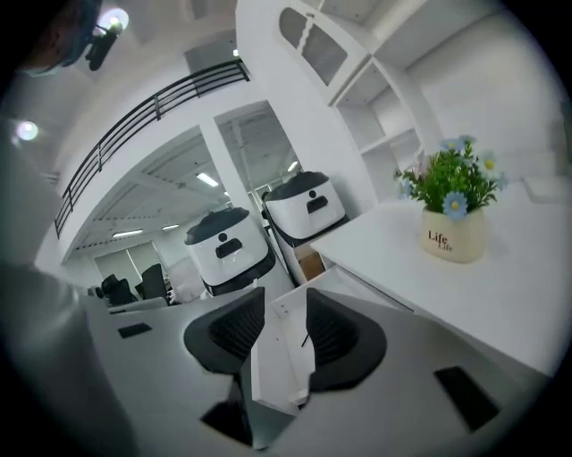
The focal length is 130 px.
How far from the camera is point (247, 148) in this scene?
3.077m

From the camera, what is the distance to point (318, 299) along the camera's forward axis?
81mm

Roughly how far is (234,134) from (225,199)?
2.142 metres

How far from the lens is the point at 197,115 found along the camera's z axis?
4.224 feet

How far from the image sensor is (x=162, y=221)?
128.33 inches

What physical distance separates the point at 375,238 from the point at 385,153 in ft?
1.595

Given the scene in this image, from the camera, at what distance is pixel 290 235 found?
923 millimetres

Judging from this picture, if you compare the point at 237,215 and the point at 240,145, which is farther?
the point at 240,145

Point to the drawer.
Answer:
(278,358)

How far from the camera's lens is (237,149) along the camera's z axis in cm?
275.6

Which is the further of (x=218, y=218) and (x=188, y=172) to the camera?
(x=188, y=172)

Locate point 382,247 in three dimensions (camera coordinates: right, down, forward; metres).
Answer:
(0.224, 0.051, 0.276)

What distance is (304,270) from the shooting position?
631 mm

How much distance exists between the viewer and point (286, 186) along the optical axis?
887 mm

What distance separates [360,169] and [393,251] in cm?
75.8

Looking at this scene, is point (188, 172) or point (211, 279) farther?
point (188, 172)

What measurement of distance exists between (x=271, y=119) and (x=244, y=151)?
983 mm

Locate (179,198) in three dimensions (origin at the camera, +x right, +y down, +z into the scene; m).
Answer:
(-3.176, -0.808, 3.343)
